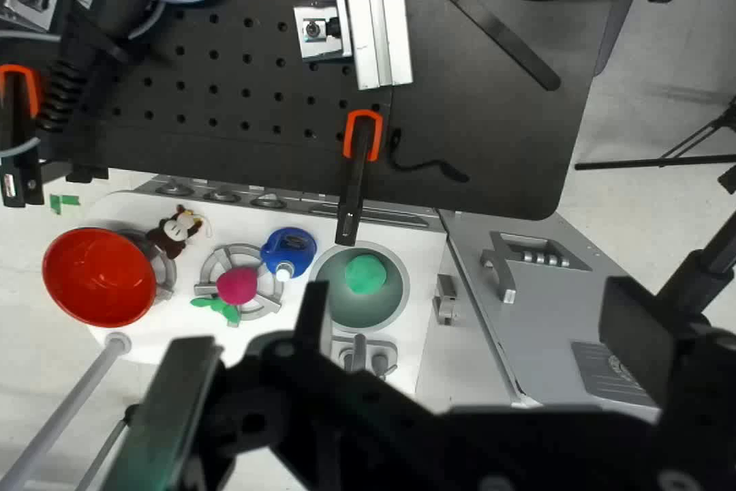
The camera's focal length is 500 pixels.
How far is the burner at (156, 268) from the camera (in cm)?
77.0
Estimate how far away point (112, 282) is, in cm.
76.8
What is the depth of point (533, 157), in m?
0.444
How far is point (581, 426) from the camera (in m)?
0.093
